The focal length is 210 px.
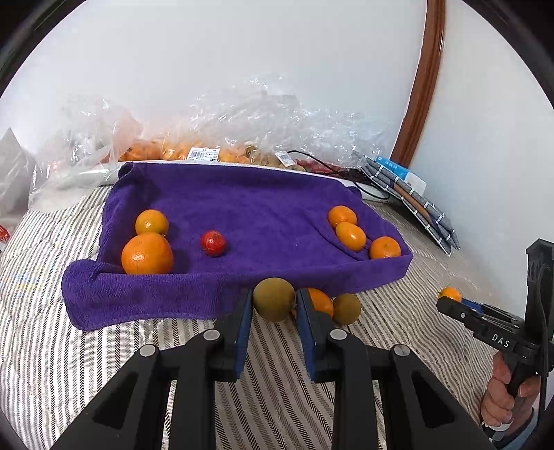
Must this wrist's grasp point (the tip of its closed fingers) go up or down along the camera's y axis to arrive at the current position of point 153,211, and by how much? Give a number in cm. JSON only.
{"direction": "up", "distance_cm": 6.3}

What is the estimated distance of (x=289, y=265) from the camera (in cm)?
21.1

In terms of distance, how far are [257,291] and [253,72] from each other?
18.01 inches

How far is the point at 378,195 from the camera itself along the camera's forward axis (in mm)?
433

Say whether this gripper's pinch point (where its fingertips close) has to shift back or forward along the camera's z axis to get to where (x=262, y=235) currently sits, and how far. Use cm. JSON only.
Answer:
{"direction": "forward", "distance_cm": 10.8}

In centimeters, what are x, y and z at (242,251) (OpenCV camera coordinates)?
(-3.1, 1.1, 21.1)

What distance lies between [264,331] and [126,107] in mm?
471

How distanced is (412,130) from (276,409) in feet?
2.69

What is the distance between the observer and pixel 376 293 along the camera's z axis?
0.22 meters

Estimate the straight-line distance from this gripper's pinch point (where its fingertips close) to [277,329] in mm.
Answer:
46

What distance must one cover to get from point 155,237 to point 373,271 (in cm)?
20.3

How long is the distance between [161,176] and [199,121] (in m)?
0.18

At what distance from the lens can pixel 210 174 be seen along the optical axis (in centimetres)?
28.8

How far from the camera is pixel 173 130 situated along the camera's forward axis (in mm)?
346

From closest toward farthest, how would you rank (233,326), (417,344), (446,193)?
(233,326) → (417,344) → (446,193)

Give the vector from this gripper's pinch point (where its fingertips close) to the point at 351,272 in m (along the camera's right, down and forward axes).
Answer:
(0.072, -0.005, 0.054)

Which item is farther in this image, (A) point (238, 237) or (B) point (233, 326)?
(A) point (238, 237)

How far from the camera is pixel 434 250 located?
0.35 metres

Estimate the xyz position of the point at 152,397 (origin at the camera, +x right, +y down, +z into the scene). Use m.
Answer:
(-0.039, 0.051, 0.046)

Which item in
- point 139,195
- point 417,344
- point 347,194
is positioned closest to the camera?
point 417,344

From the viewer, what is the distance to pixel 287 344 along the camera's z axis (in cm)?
15.0

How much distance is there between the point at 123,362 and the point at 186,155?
336 millimetres

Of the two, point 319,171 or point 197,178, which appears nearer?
point 197,178

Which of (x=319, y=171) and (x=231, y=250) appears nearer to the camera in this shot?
(x=231, y=250)

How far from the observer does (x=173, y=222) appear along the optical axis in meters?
0.22

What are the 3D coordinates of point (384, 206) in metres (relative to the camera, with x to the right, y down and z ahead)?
(0.264, -0.079, 0.454)

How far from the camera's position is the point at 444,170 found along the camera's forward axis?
490 mm
